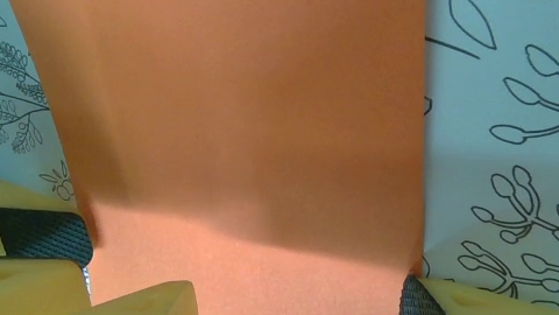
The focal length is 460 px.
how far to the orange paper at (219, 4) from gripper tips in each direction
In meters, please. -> left 0.016 m, up 0.056 m, forward 0.020 m
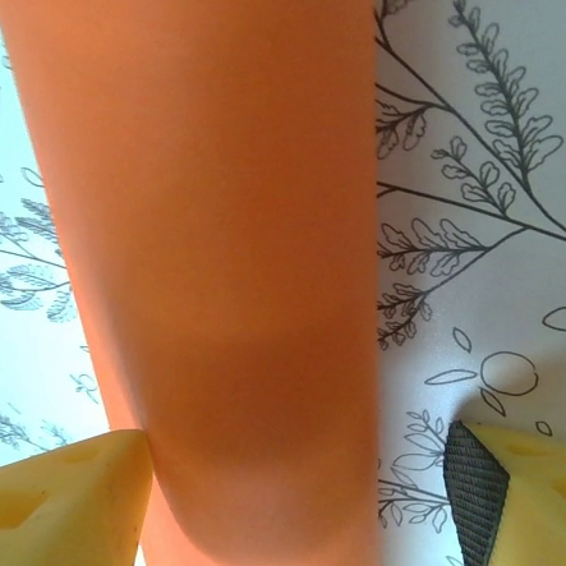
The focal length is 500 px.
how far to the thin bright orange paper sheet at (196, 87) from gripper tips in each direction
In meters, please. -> left 0.014 m, up 0.065 m, back 0.002 m
